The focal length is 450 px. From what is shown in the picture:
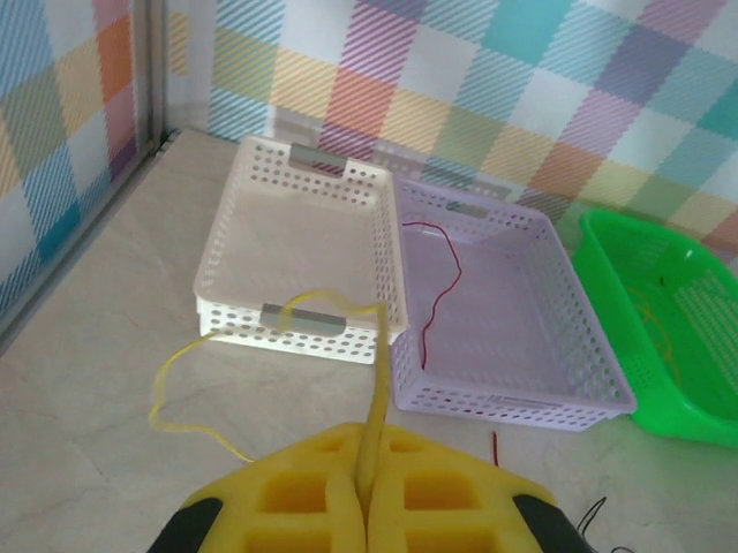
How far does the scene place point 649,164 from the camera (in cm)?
71.2

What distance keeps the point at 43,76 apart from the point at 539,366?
0.639 metres

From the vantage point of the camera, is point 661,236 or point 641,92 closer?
point 641,92

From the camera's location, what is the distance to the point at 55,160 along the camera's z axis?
0.495 metres

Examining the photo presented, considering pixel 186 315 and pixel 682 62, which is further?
pixel 682 62

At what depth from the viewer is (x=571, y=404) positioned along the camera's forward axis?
17.81 inches

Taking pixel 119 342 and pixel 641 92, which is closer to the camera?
pixel 119 342

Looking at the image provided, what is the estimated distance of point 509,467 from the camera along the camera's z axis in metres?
0.474

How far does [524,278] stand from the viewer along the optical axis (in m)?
0.698

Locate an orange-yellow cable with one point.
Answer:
(377, 398)

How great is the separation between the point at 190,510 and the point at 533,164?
29.91 inches

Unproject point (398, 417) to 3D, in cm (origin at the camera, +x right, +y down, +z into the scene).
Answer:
(3.8, 14.6, 47.3)

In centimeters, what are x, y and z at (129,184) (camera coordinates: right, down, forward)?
(-33.3, -13.4, 64.5)

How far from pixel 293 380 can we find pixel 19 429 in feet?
0.765

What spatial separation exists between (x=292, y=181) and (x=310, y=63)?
0.170m

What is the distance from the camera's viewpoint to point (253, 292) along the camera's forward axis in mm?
526

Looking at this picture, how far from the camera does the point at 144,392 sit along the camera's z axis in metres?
0.415

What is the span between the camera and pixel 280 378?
465 millimetres
